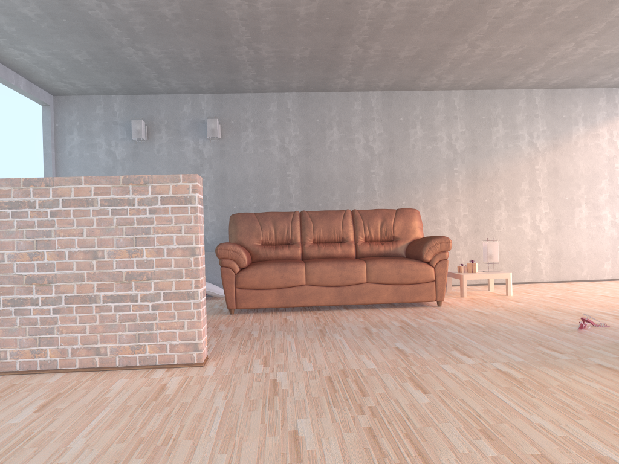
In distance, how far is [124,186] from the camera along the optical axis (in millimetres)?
2920

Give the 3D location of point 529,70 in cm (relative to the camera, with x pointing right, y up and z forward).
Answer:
(246, 181, 600)

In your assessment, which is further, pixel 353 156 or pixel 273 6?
pixel 353 156

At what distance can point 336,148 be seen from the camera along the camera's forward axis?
6.66 m

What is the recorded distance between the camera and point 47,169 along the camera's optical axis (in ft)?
20.9

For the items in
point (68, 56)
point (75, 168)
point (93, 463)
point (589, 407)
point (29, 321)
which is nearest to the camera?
point (93, 463)

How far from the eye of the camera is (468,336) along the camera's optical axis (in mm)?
3534

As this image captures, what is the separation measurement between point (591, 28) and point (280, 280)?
3.58m

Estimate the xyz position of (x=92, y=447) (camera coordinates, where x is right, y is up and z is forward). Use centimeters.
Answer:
(-74, -74, 183)

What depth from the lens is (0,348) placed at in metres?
2.87

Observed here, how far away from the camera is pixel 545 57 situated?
18.3ft

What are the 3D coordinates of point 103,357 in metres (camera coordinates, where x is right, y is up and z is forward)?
(-1.12, -0.68, 2.91)

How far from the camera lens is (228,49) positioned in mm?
5053

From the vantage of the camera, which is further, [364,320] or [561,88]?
[561,88]

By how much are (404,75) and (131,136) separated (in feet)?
10.9

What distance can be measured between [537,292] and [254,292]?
3130 millimetres

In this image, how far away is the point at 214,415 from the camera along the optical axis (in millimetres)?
2123

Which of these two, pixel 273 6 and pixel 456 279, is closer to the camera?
pixel 273 6

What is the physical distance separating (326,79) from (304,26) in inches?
62.2

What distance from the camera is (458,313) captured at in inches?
178

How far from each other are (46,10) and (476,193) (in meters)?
5.06

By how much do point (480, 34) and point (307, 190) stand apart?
2706 millimetres

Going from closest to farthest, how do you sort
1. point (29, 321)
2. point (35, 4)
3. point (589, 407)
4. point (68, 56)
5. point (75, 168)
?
point (589, 407)
point (29, 321)
point (35, 4)
point (68, 56)
point (75, 168)
